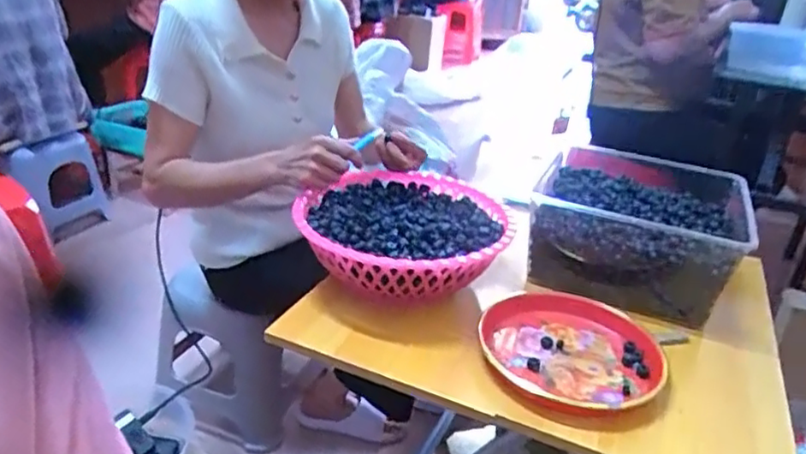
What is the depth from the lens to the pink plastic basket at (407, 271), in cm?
87.2
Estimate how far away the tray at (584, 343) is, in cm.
75.5
